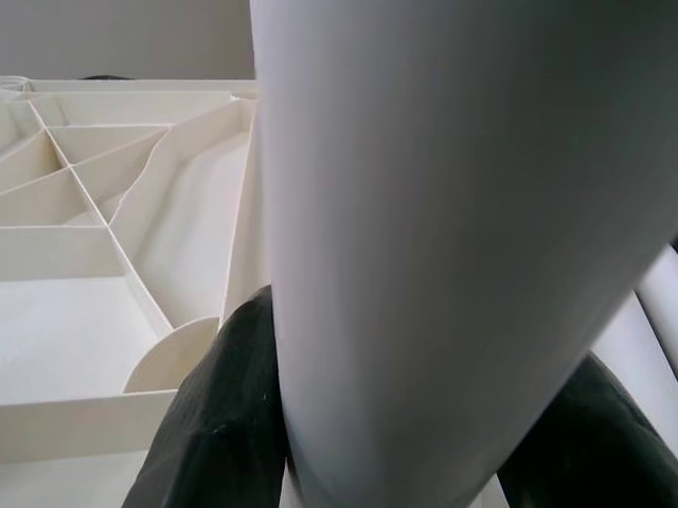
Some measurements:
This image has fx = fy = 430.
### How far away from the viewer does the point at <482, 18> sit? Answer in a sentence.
That's 3.8 centimetres.

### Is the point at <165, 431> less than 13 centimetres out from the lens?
Yes.

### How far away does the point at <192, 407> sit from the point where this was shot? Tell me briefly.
Roughly 5.7 centimetres from the viewpoint.

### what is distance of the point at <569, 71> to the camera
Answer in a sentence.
The camera is 4.0 centimetres from the point at <569, 71>.

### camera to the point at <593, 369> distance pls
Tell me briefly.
Maybe 6.6 centimetres.

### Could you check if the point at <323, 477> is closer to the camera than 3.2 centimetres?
No.

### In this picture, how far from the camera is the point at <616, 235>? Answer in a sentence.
That's 5.0 centimetres.

